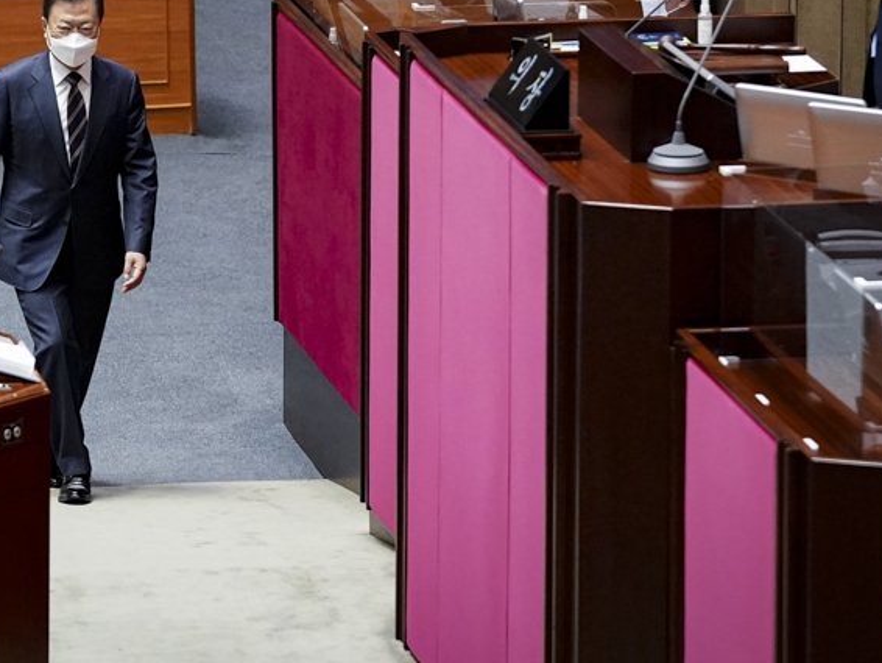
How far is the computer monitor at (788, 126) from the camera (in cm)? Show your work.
Opposite edges: (735, 89), (864, 104)
Actual span ≈ 22.8 cm
Apparent span = sqrt((864 - 735)^2 + (104 - 89)^2) = 130 px
Focal length ≈ 5500 px
Depth = focal length * actual span / apparent span = 5500 * 22.8 / 130 = 964.6 cm
